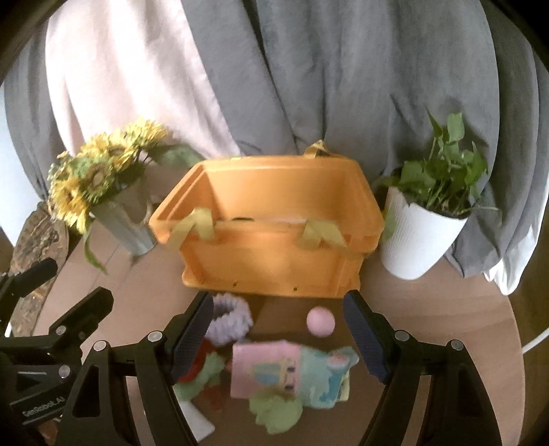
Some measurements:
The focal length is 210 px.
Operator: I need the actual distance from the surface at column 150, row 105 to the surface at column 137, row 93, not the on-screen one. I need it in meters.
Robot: 0.050 meters
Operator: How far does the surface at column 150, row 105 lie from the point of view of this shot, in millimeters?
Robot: 305 millimeters
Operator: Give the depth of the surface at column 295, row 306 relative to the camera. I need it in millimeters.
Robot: 304 millimeters
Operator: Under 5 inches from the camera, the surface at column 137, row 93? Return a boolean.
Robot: false
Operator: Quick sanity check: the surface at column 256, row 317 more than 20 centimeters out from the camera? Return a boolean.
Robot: true
